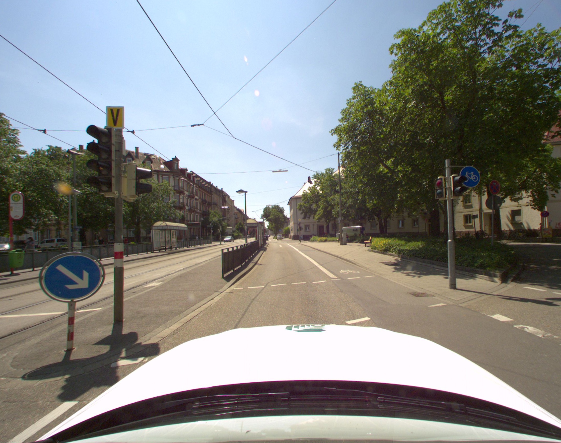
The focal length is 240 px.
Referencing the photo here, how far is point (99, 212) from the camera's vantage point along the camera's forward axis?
3155 cm

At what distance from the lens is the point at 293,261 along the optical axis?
13531 millimetres

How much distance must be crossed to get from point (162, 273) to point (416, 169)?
11.9 m

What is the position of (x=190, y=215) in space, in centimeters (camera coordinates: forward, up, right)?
(6513, 129, -2294)

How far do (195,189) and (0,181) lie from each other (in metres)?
51.4

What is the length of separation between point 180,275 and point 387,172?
10.3 meters

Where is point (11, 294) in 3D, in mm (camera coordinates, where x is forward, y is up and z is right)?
(7541, -2079, -7584)

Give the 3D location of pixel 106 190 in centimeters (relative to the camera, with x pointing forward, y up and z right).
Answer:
(3124, 354, -2054)

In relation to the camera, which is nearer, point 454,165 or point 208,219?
point 454,165

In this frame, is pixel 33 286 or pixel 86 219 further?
pixel 86 219

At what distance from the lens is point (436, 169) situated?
11.4 metres

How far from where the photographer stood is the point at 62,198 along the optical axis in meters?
24.3

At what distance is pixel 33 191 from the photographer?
23.0 metres

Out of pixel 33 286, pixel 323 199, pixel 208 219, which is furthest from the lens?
pixel 208 219

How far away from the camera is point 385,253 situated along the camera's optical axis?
13976 millimetres

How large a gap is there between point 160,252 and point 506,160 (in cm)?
2640

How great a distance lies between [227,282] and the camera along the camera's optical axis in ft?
25.7

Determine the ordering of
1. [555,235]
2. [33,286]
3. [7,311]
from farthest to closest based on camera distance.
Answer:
[555,235]
[33,286]
[7,311]

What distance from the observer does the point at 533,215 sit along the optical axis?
83.8ft

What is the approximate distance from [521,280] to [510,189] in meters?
22.4

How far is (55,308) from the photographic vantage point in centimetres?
578

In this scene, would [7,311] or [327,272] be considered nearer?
[7,311]

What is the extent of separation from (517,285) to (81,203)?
35992 mm
